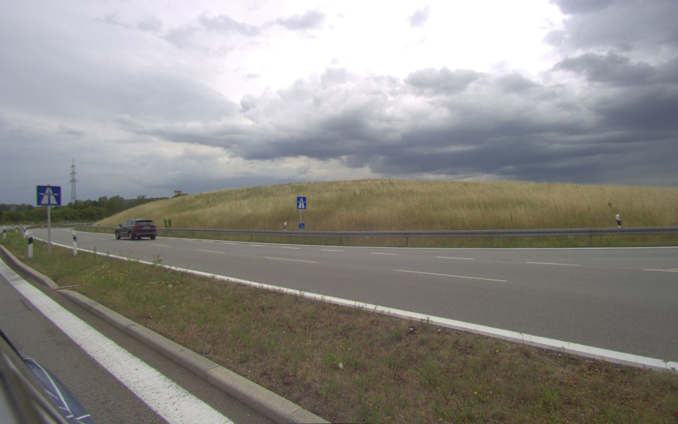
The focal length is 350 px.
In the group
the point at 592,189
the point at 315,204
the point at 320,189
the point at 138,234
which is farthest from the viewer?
the point at 320,189

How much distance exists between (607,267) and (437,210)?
15.4m

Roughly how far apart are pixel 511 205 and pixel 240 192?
147 feet

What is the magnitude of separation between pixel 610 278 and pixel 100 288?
1089cm

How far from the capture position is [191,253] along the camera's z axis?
624 inches

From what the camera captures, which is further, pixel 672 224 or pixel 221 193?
pixel 221 193

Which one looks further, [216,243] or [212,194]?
[212,194]

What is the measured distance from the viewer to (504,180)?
4330 centimetres

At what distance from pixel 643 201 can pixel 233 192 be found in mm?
55764

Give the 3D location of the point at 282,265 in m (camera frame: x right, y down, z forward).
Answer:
(-1.64, 1.69, 11.28)

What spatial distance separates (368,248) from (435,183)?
2971 cm

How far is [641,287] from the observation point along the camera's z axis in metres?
6.83

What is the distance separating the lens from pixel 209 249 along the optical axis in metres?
18.5

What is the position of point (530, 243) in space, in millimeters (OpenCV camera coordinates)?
(8977, 1473, 16091)

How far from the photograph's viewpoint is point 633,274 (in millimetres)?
8080

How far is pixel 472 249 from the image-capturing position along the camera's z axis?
51.3ft

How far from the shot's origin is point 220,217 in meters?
38.9

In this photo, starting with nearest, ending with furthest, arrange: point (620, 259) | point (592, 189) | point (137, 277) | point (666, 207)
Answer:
point (137, 277)
point (620, 259)
point (666, 207)
point (592, 189)

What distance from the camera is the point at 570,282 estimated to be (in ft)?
23.9

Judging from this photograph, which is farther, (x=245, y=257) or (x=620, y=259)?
(x=245, y=257)

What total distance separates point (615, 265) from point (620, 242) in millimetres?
6797

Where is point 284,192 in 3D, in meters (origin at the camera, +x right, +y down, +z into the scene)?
(-7.22, -2.68, 51.72)

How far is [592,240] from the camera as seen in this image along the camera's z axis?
1532 cm
